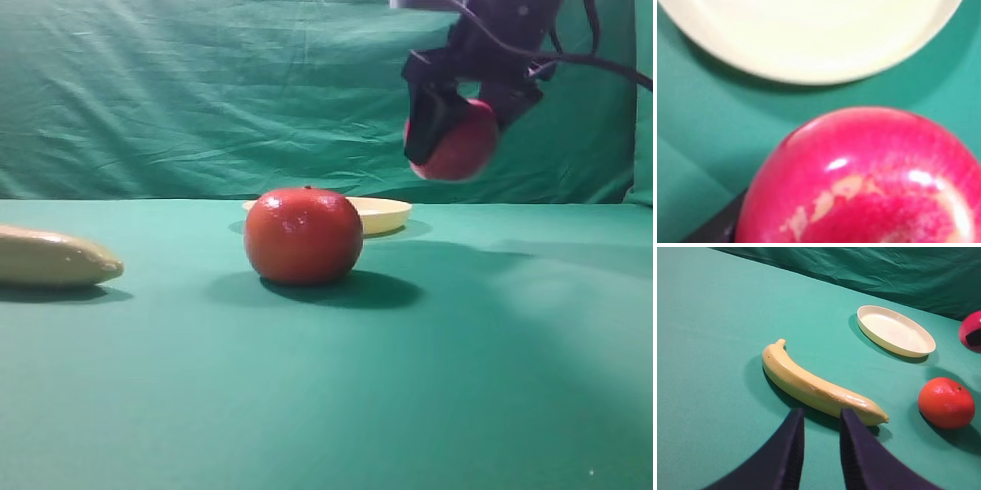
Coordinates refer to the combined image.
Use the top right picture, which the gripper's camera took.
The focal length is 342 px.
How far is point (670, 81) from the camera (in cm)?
20.0
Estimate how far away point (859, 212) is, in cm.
7.4
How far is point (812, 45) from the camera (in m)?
0.21
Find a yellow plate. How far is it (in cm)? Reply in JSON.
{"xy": [770, 44], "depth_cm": 20.7}
